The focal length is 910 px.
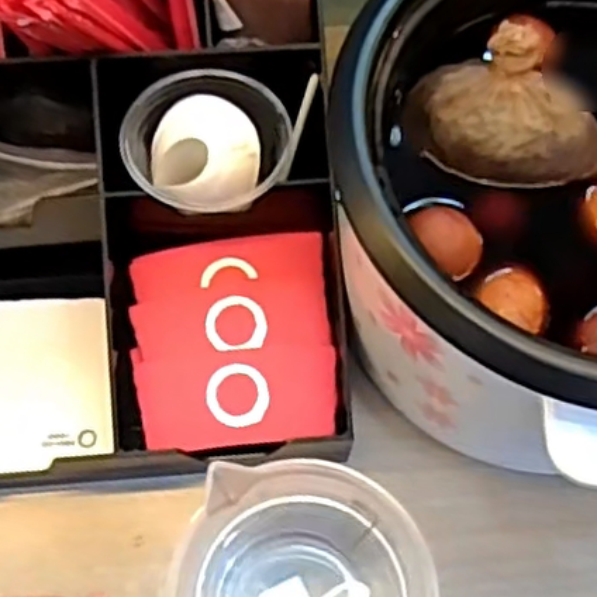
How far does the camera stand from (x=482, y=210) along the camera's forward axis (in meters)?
0.485

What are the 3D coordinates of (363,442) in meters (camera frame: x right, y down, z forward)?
(0.043, 0.094, 0.593)

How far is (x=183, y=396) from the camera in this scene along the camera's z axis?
0.562 m

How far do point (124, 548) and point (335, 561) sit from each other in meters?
0.135

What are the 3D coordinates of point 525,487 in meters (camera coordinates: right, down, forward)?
(0.142, 0.118, 0.570)

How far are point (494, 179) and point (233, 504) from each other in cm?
21.3

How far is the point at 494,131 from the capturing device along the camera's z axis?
46.0 centimetres

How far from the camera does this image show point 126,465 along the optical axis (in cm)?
54.0

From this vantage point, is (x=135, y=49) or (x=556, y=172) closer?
(x=556, y=172)

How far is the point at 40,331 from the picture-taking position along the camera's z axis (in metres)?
0.608

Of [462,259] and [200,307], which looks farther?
[200,307]

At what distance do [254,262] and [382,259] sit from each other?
187mm

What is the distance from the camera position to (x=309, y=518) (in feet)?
1.790

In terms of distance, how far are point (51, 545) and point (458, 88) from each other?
0.371m

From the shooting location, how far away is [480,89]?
0.471 m

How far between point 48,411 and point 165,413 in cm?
8.6

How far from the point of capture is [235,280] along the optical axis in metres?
0.585

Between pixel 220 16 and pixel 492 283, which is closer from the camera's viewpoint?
pixel 492 283

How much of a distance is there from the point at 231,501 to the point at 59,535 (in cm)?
19.2

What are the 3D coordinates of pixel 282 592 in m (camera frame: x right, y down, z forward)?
(-0.009, 0.168, 0.525)

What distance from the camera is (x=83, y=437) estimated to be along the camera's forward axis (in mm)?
586
